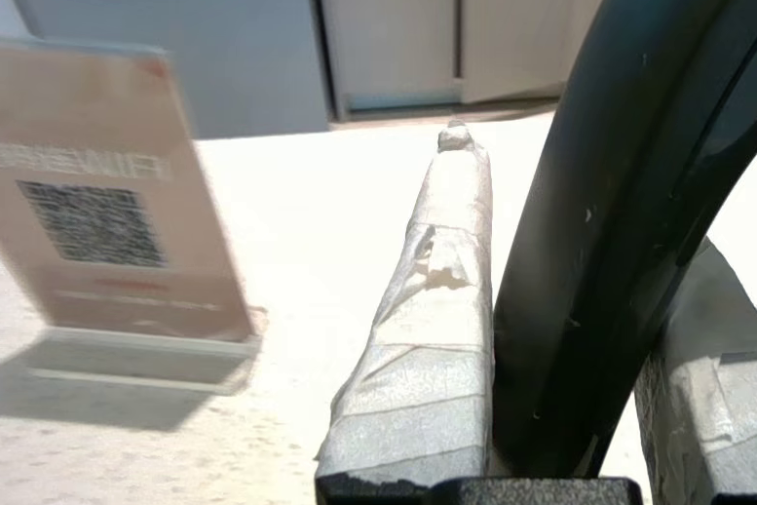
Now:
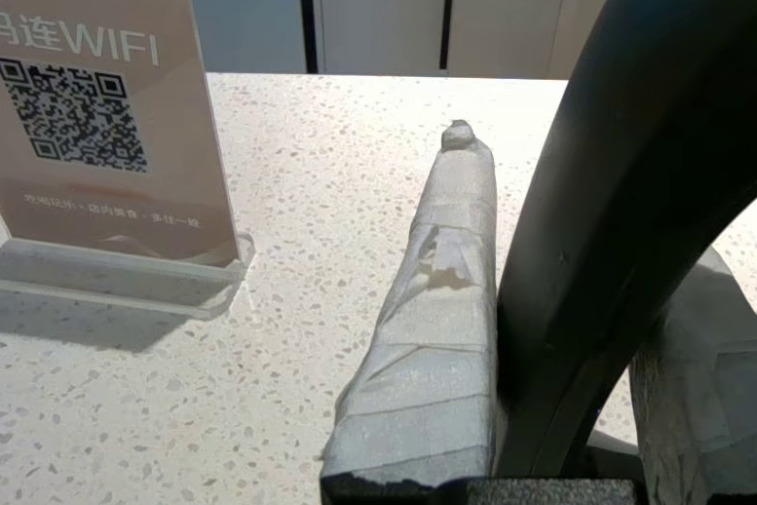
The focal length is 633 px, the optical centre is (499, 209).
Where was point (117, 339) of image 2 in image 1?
[148, 420]
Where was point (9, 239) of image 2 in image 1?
[46, 327]
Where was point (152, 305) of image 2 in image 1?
[178, 384]
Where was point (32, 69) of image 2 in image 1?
[51, 189]
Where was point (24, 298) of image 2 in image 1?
[62, 384]
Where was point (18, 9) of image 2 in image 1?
[34, 141]
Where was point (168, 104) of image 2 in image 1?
[175, 211]
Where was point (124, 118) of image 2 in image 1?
[136, 224]
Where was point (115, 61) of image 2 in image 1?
[124, 179]
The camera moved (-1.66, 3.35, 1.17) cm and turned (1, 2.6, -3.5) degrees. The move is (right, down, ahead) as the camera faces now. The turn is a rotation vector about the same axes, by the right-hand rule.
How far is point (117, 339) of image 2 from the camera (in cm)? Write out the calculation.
Same point in image 1: (148, 420)
Lens distortion: small
Corrected for the turn = (148, 420) rotated by (-1, -2.6, 3.5) degrees = (94, 415)
Disparity in y = 415 - 339 = 76 px
Pixels from centre = 415 - 209 = 206 px
Depth = (focal length * move down - pixels from centre * move ahead) / disparity = (633 * 3.35 - 206 * 1.17) / 76 = (2120.55 - 241.02) / 76 = 1879.53 / 76 = 24.7 cm
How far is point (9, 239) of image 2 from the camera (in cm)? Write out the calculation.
Same point in image 1: (46, 327)
Lens distortion: small
Corrected for the turn = (46, 327) rotated by (-1, -2.6, 3.5) degrees = (-7, 313)
Disparity in y = 313 - 239 = 74 px
Pixels from centre = 313 - 209 = 104 px
Depth = (focal length * move down - pixels from centre * move ahead) / disparity = (633 * 3.35 - 104 * 1.17) / 74 = (2120.55 - 121.68) / 74 = 1998.87 / 74 = 27.0 cm
